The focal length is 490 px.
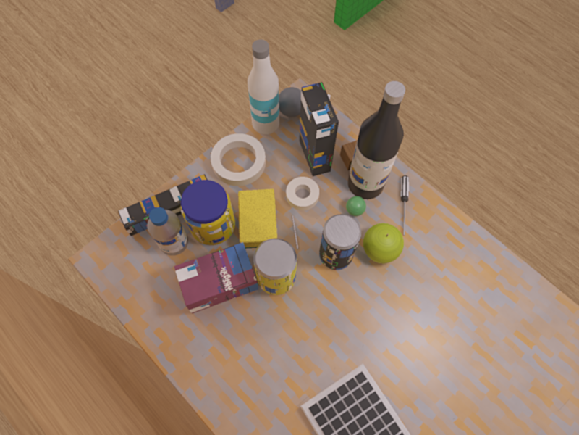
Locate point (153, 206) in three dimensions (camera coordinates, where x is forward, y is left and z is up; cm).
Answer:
(93.8, 26.3, 2.0)

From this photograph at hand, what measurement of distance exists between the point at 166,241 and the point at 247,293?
0.587 ft

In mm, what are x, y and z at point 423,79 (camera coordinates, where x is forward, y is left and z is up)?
(2228, -615, 632)

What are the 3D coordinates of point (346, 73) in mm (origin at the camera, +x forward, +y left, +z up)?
(2240, -262, 662)

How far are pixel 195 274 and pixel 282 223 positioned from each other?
8.12 inches

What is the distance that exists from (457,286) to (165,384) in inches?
38.69

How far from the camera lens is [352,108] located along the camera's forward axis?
85.07 inches

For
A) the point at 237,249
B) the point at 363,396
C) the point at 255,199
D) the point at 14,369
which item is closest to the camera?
the point at 14,369

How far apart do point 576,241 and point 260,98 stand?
1.561m

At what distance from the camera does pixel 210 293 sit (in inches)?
33.46

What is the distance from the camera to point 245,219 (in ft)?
3.069

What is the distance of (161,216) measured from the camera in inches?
32.90

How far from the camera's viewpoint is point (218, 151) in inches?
39.73

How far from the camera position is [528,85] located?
2.215 meters

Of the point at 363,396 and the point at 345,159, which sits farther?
the point at 345,159

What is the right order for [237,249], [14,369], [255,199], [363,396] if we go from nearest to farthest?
[14,369] → [363,396] → [237,249] → [255,199]

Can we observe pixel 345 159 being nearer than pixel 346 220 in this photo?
No

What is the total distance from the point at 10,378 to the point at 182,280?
363mm

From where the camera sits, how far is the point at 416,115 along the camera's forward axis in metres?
2.146

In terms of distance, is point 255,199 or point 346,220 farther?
point 255,199

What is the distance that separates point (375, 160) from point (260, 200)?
24.0 centimetres

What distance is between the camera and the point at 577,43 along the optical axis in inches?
91.23

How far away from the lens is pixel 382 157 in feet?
2.762
